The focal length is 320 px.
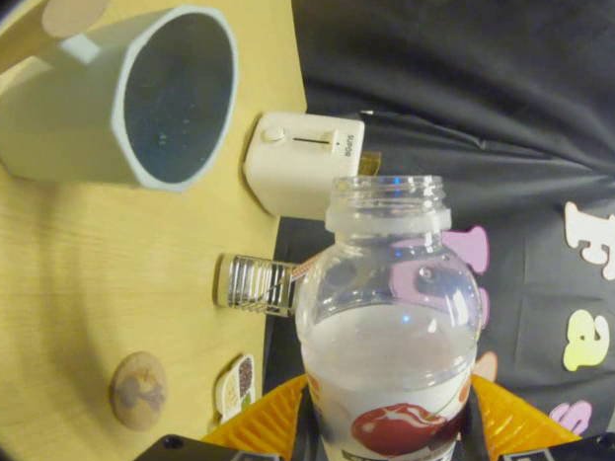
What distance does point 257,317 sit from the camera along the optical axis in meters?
0.61

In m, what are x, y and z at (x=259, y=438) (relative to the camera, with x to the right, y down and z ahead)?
(-0.022, 0.077, 0.086)

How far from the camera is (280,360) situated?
2.509 ft

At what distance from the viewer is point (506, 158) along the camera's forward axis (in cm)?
93.9

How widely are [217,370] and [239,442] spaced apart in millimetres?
366

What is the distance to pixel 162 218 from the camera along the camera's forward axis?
0.973 feet

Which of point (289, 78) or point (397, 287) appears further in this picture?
point (289, 78)

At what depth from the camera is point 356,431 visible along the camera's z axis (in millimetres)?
88

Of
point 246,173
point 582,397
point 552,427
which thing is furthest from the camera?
point 582,397

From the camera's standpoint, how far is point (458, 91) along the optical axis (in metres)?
0.82

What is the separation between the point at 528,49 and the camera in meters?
0.58

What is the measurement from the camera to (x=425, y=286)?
0.09 metres

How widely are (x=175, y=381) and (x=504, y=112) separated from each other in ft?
3.74

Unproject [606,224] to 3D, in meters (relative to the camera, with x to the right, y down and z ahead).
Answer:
(1.126, -0.050, 0.850)

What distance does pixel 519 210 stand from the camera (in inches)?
34.34

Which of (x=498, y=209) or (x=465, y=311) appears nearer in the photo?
(x=465, y=311)

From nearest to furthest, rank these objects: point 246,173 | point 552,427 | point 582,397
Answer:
point 552,427 → point 246,173 → point 582,397

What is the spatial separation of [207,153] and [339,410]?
0.13 meters

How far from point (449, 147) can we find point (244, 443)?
3.513ft

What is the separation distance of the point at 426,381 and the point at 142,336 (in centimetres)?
25.9

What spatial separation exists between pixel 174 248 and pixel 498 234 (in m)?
0.88

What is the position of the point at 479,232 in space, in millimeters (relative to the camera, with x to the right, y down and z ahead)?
(495, 2, 847)

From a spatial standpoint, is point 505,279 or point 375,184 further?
point 505,279
